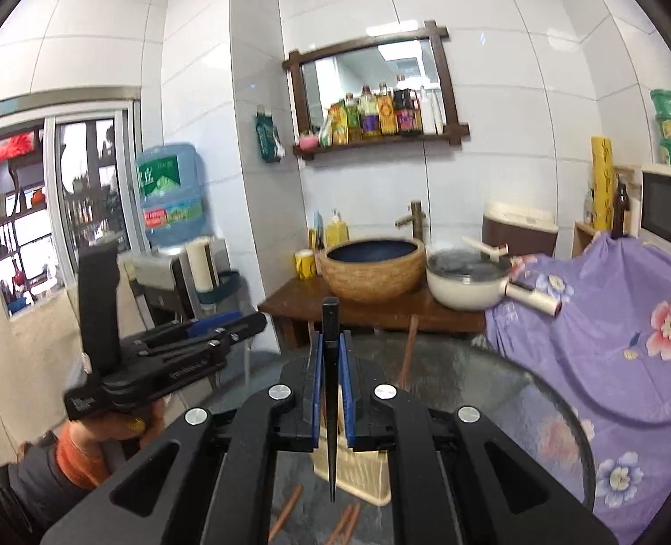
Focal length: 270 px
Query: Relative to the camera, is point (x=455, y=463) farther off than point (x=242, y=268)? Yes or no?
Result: no
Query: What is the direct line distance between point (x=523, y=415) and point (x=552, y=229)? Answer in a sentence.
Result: I'd say 69 centimeters.
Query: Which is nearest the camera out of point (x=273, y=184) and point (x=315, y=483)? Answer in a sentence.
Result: Point (x=315, y=483) is in front.
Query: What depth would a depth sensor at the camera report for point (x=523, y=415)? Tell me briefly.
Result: 36 centimeters, roughly.
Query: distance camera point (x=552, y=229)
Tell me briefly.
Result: Roughly 72 centimeters from the viewpoint.
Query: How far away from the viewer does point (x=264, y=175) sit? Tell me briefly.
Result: Roughly 102 centimeters.
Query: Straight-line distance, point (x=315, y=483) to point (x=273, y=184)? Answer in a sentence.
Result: They're about 105 centimeters apart.
